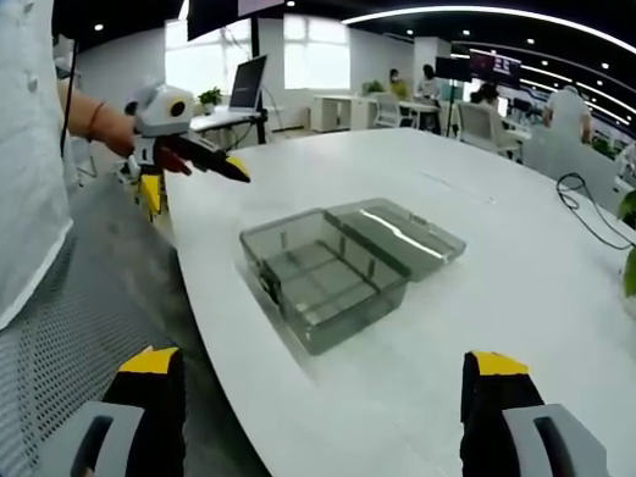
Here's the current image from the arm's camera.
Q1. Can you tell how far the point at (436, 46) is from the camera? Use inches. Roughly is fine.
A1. about 156 in

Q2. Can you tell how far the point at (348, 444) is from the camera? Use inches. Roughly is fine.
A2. about 6 in

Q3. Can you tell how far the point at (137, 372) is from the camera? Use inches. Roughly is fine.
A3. about 3 in

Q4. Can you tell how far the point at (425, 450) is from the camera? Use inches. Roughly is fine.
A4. about 5 in

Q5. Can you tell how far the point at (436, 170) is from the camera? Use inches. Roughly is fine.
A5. about 25 in

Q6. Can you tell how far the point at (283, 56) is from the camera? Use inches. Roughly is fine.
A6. about 164 in

